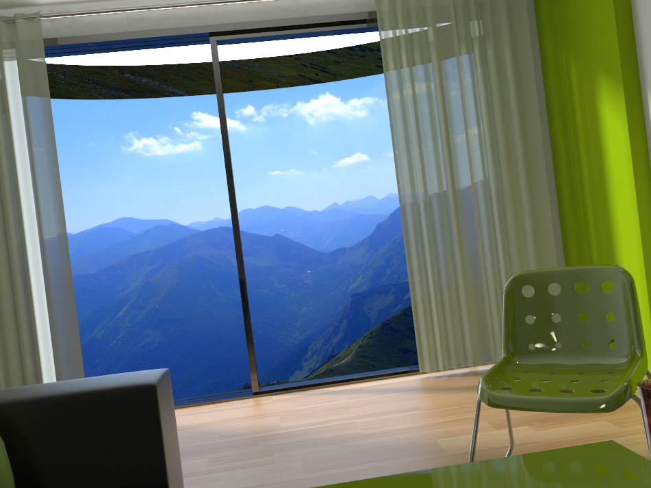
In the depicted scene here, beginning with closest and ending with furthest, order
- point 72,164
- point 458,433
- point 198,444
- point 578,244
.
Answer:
point 458,433
point 198,444
point 578,244
point 72,164

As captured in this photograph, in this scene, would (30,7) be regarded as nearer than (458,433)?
No

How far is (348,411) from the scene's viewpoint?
3403 millimetres

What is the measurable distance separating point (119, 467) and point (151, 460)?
3.5 inches

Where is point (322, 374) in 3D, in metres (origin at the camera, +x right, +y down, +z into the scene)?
(-0.05, 2.20, 10.26)

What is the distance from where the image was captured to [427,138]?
158 inches

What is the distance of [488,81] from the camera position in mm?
4103

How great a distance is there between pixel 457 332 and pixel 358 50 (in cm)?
728

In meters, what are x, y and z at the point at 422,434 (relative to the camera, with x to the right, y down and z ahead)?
(0.46, 0.90, 2.86)

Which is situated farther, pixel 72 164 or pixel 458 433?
pixel 72 164

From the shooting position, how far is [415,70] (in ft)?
13.3

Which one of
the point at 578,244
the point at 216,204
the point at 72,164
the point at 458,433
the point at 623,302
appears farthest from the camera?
the point at 216,204

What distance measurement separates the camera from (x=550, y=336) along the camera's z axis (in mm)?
2224

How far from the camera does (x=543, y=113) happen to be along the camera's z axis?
4.24 metres

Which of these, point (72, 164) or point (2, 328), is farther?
point (72, 164)

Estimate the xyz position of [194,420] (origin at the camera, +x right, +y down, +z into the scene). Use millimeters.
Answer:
(-784, 1053, 3609)

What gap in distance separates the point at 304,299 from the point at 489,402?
8.40m

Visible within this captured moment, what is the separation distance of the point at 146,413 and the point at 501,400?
106 cm

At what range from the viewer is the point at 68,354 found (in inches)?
149

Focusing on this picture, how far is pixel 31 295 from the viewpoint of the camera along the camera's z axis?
376 centimetres

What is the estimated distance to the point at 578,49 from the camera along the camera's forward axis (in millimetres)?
3759

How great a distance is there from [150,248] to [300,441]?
7416 mm

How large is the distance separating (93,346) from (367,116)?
574 centimetres
